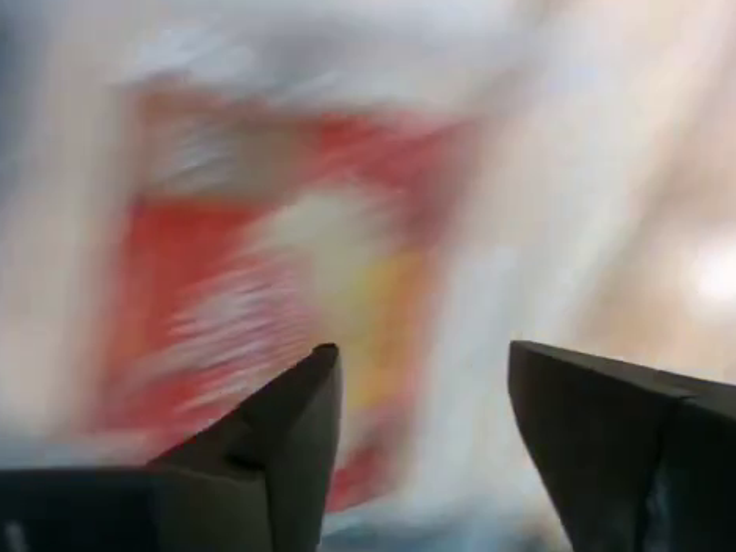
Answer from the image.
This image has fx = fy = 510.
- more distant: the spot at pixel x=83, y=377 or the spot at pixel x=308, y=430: The spot at pixel x=83, y=377
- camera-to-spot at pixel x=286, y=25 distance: 0.236 m
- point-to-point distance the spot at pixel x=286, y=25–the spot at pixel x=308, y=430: 0.215 m
